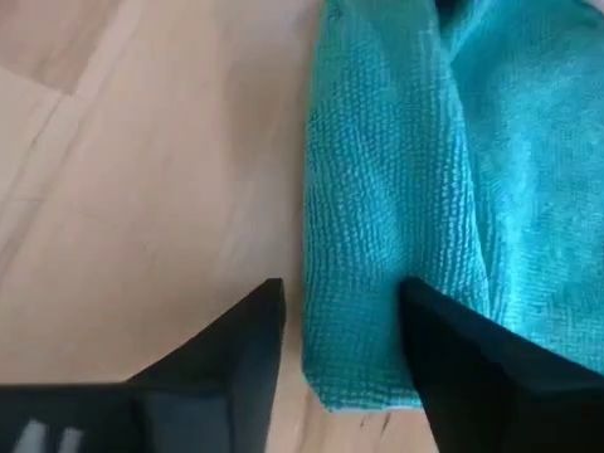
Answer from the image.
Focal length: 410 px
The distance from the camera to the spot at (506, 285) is 0.123 metres.
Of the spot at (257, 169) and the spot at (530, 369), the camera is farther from the spot at (257, 169).
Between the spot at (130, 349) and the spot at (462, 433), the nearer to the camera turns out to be the spot at (462, 433).
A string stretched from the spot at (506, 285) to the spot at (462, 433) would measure 0.063 metres.
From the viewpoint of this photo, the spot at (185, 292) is 0.099 metres away.
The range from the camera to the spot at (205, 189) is 0.104 metres.
